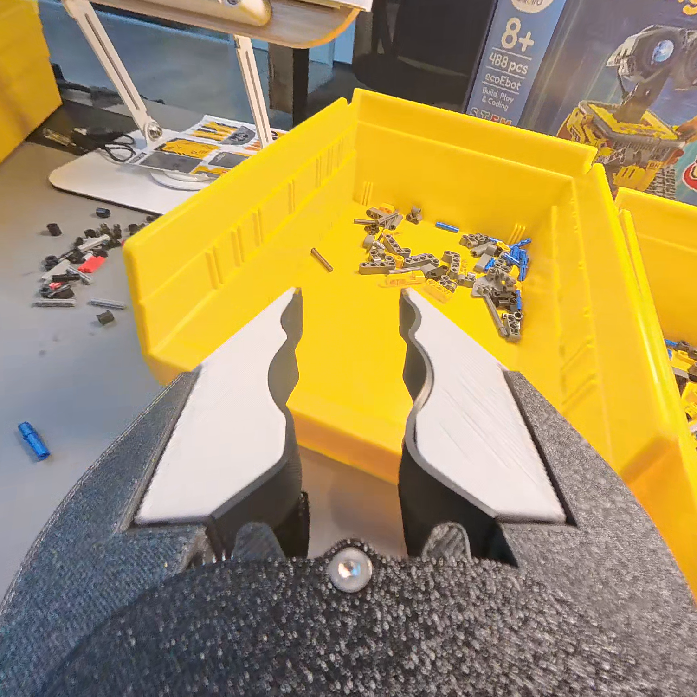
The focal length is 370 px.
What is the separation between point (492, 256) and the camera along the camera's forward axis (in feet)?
1.124

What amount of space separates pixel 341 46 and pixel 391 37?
1.535 metres

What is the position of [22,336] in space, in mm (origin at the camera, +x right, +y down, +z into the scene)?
(-204, -9, 240)

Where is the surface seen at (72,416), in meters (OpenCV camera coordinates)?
(-0.151, 0.036, 0.210)

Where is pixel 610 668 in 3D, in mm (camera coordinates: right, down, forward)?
(30, 37, 45)

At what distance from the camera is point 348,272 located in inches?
12.20

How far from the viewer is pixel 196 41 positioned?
333.5 cm

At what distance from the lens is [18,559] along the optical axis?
168 millimetres

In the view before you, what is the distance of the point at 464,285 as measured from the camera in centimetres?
31.4

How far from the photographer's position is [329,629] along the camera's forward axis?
0.048 metres

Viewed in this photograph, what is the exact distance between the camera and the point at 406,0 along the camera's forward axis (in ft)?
5.619

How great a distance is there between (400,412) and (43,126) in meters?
0.522

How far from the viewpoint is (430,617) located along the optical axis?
0.049m

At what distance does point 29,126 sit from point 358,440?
510 mm

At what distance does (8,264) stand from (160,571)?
329 mm

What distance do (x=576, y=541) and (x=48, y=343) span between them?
0.945 ft

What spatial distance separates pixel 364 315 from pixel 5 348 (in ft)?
0.748

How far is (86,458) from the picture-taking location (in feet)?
0.647
